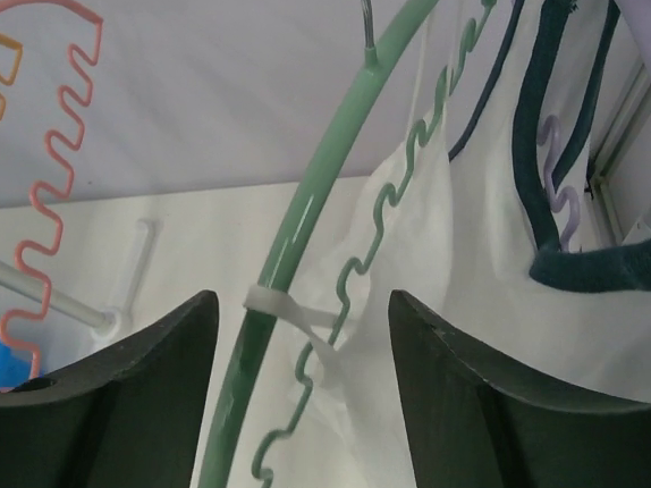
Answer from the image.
Input: Tell me which of the spot at (x=91, y=62) and the spot at (x=532, y=187) is more distant from the lens. Answer in JSON.
Output: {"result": "spot at (x=91, y=62)"}
Input: Camera-to-spot at (x=134, y=132) range? (in cm) Answer in JSON.
Output: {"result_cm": 67.1}
Input: Can you tell me whether the spot at (x=242, y=104) or the spot at (x=433, y=460) is closer to the camera? Answer in JSON.
Output: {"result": "spot at (x=433, y=460)"}
Input: I'd like the distance from the camera to the spot at (x=566, y=34). (in cm) Answer in JSON.
Output: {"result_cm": 22.1}
